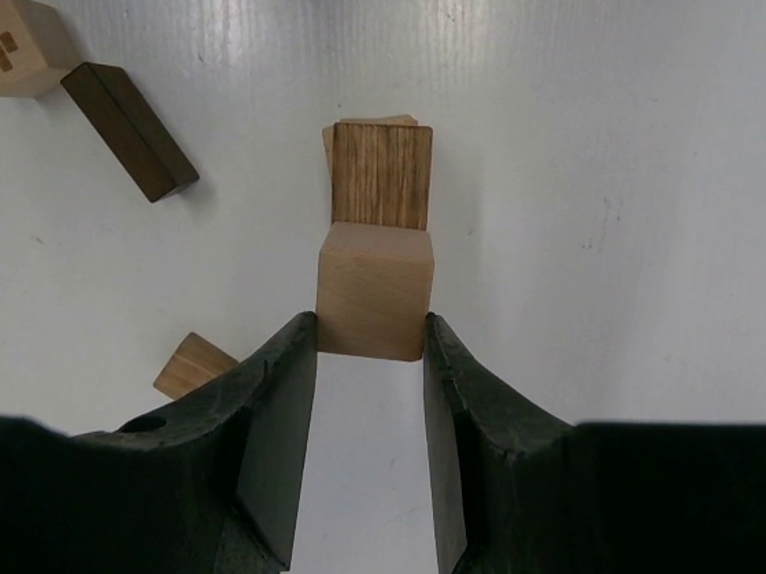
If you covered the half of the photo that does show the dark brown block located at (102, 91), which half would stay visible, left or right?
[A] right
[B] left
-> A
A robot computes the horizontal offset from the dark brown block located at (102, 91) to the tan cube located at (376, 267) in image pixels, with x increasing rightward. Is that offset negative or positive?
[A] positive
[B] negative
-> A
